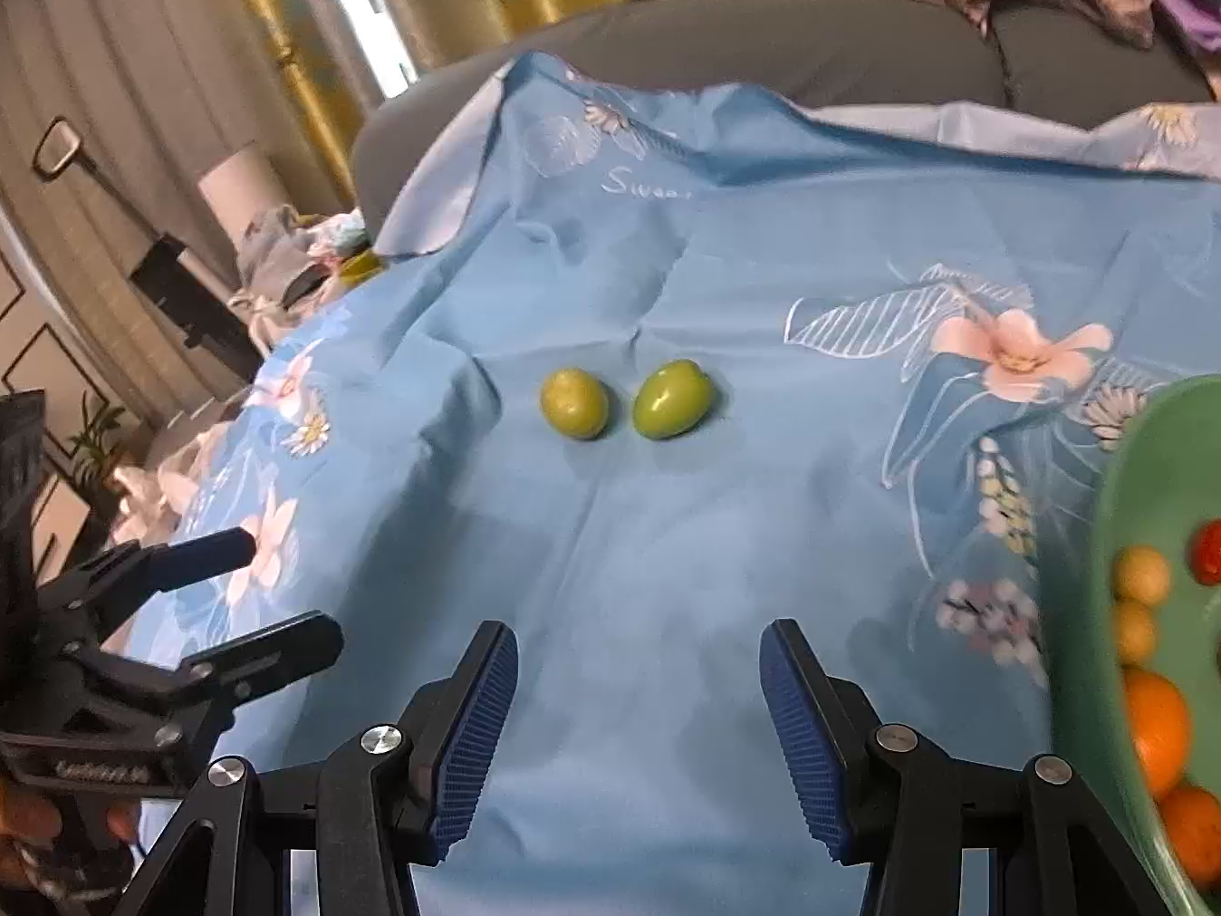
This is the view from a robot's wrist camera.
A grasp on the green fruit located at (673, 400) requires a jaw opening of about 43 mm.
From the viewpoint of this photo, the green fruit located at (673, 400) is 270 mm away.
